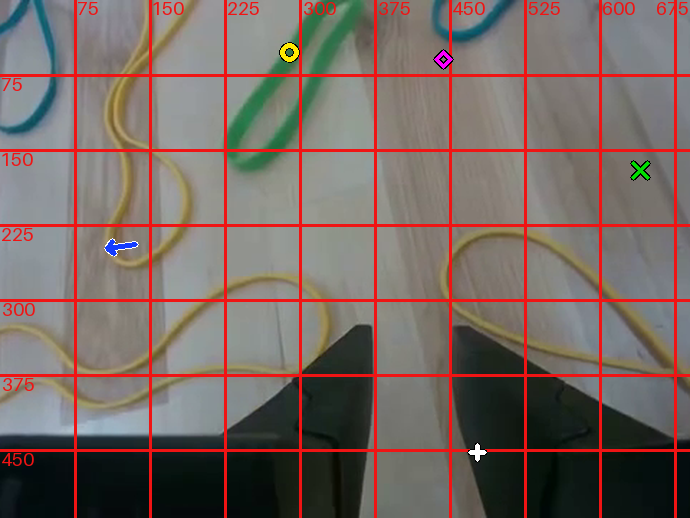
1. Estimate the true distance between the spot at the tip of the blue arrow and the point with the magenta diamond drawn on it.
About 0.143m
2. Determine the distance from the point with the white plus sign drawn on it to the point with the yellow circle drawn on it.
About 0.159m
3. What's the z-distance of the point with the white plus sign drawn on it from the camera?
About 0.086m
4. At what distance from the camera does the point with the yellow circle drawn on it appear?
About 0.183m
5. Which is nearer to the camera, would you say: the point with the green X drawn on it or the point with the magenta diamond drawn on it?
The point with the green X drawn on it
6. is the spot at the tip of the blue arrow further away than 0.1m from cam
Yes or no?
Yes
